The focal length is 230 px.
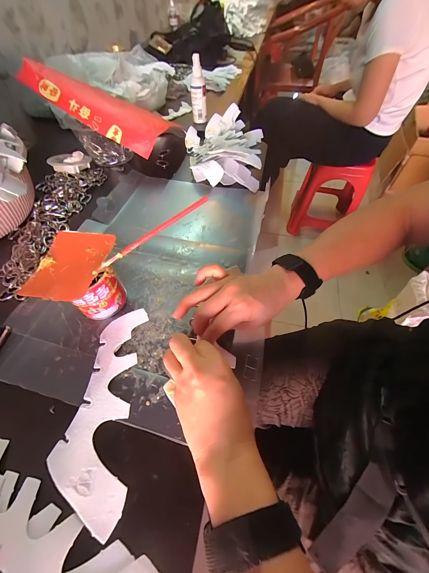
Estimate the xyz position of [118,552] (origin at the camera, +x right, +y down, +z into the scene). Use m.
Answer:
(-0.081, 0.225, 0.193)

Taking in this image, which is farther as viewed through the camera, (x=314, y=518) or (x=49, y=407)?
(x=314, y=518)

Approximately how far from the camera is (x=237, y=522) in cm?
14.6

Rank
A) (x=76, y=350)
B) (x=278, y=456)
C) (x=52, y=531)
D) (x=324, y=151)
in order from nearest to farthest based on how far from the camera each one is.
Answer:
(x=52, y=531) < (x=76, y=350) < (x=278, y=456) < (x=324, y=151)

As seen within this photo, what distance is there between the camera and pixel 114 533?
0.20 metres

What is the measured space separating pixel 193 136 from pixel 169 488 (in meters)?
0.67

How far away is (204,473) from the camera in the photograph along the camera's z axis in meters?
0.17

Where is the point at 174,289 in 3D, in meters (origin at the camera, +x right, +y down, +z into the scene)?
(-0.059, 0.004, 0.339)

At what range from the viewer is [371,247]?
29.8cm

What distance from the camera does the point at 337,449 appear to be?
275mm

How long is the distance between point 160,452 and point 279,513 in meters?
0.12

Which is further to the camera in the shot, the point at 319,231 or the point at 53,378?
the point at 319,231

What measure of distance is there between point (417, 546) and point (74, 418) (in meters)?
0.37

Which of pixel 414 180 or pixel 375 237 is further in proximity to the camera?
pixel 414 180

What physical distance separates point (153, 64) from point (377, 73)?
2.594 feet

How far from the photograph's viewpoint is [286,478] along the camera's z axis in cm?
33.3

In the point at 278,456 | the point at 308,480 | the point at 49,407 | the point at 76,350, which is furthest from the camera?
the point at 278,456

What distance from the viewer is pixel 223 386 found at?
0.20m

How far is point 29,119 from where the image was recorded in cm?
68.8

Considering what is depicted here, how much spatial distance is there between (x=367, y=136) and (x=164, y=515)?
5.592ft

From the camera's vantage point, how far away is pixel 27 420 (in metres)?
0.25

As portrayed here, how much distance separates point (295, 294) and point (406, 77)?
1133 millimetres

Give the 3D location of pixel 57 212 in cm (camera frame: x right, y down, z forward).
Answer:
(-29.7, -13.9, 43.4)
